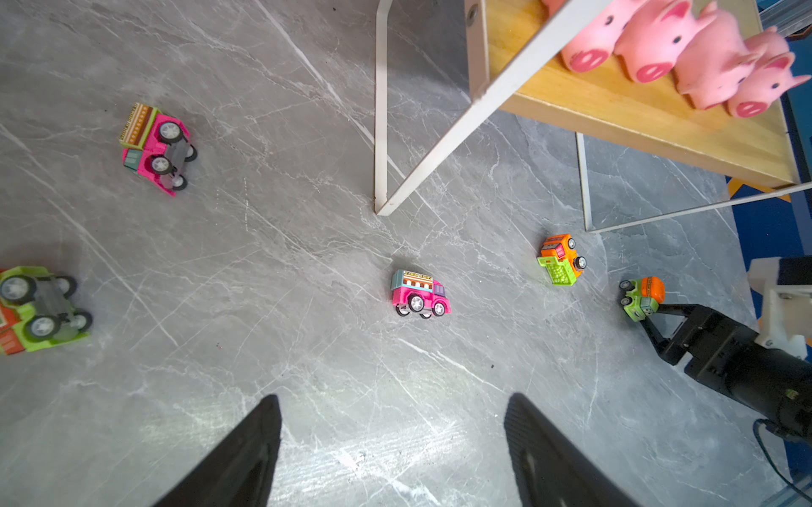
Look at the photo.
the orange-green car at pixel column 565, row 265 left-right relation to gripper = right
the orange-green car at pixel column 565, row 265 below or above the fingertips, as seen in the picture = above
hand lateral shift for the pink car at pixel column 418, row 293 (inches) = right 0.9
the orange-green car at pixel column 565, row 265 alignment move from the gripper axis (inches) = right 7.3, down 2.5
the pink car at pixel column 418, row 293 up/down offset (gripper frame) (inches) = down 2.0
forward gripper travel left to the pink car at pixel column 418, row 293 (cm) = 13.8
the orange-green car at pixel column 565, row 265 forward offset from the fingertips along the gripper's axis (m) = 0.203
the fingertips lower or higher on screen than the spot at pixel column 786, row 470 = higher
